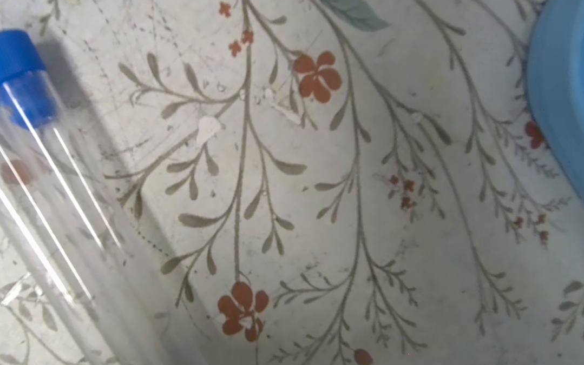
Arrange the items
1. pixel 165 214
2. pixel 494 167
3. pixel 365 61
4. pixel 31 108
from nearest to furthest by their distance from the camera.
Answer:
pixel 31 108 → pixel 165 214 → pixel 365 61 → pixel 494 167

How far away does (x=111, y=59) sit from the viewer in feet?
0.323

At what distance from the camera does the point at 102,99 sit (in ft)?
0.321

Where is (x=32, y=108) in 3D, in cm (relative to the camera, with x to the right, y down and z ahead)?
(-6.5, -1.8, 8.2)

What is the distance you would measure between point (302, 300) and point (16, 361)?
9.3cm

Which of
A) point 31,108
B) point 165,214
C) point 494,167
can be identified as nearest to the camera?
point 31,108

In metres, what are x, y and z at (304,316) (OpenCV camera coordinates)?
(0.003, 0.044, 0.127)

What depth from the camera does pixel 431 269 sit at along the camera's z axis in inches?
5.73

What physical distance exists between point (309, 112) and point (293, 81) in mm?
11

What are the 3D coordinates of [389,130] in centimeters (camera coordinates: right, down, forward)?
(3.1, -1.6, 13.4)

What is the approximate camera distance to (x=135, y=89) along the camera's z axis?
10.1cm

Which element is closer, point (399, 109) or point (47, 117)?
point (47, 117)

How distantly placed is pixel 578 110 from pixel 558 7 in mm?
33

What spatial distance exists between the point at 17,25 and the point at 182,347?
0.334 ft

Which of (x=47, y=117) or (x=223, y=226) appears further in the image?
(x=223, y=226)

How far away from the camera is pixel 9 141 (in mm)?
89

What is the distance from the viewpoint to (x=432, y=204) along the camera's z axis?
14.3cm

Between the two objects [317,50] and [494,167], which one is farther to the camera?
[494,167]

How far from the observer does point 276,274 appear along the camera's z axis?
0.402 ft

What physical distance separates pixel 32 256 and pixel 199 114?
0.209 ft

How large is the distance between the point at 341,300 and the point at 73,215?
0.093 m

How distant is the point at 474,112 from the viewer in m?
0.147

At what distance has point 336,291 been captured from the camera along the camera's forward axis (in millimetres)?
132
